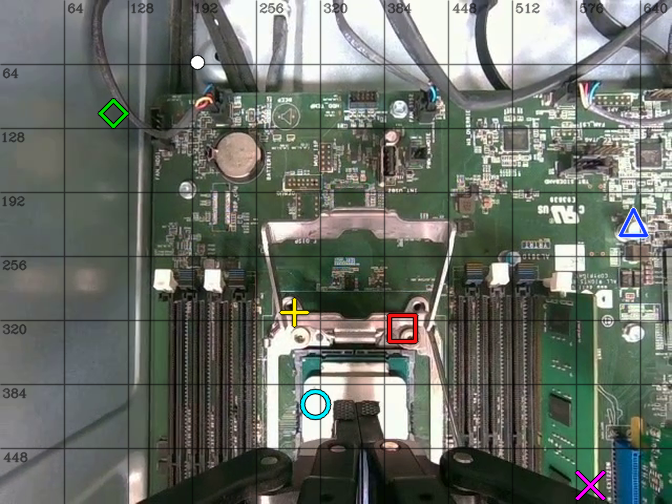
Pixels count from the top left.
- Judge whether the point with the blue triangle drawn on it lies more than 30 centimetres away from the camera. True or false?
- False.
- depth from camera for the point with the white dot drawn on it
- 20.5 centimetres.
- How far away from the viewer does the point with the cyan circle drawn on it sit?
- 17.2 centimetres.
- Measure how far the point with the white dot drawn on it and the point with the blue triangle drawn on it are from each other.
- 21.2 centimetres.
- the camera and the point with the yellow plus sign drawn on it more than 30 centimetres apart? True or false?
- False.
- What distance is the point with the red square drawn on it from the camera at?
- 17.5 centimetres.
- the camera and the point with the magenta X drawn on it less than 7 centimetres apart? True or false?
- False.
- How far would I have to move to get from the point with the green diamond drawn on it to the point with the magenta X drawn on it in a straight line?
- 22.4 centimetres.
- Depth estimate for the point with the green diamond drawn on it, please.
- 16.1 centimetres.
